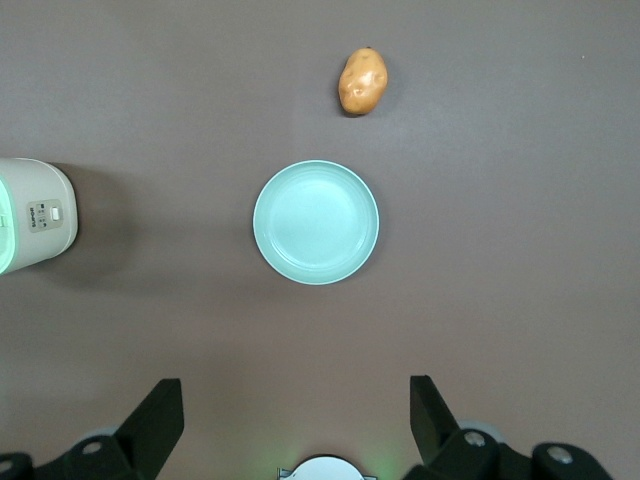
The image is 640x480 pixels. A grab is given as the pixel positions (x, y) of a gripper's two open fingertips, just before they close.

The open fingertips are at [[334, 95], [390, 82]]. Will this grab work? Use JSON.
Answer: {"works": true}

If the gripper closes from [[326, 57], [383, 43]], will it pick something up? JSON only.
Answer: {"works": false, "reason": "slips"}

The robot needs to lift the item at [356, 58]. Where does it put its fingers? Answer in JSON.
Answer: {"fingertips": [[331, 82], [392, 82]]}

